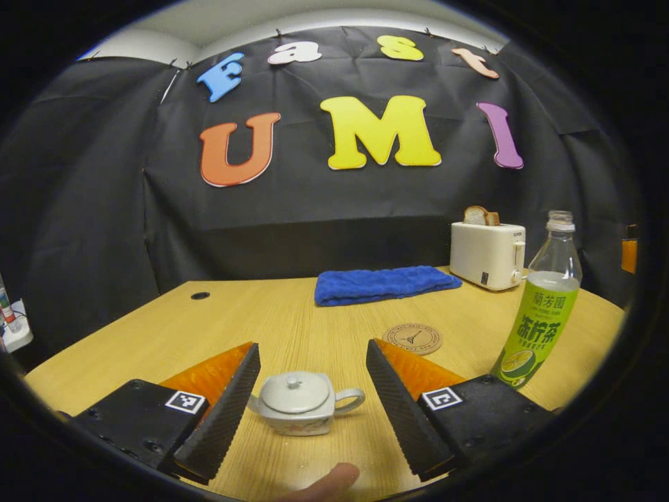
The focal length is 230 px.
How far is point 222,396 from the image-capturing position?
0.226 ft

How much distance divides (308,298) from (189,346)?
27.1 centimetres

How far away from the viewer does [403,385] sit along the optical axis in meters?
0.086

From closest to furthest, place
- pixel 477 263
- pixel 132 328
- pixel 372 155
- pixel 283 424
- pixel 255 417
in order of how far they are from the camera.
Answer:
pixel 283 424, pixel 255 417, pixel 132 328, pixel 477 263, pixel 372 155

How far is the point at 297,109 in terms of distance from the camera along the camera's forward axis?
0.586 metres

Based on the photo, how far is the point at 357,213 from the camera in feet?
1.928

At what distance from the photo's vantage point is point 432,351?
0.786ft

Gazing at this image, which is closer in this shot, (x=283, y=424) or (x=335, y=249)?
(x=283, y=424)

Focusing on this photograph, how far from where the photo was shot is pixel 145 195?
594 millimetres

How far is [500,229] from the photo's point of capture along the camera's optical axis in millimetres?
360

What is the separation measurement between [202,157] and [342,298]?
2.289 feet

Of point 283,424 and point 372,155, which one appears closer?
point 283,424

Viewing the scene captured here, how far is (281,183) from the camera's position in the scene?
60.1cm

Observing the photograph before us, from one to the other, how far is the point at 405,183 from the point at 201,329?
2.027ft

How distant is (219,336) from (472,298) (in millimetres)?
477

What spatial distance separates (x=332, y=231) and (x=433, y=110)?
0.564 meters

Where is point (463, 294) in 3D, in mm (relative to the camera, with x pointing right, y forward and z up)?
(275, 409, -101)

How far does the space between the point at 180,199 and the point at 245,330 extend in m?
0.598

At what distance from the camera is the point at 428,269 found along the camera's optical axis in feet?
1.648

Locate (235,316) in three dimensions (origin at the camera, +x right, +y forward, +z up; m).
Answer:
(-0.186, 0.378, -0.143)

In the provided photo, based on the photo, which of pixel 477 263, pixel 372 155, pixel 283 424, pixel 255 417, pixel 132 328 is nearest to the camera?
pixel 283 424

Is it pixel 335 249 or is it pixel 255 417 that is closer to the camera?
pixel 255 417

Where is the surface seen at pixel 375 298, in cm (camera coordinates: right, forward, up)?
(8.3, 42.6, -10.4)
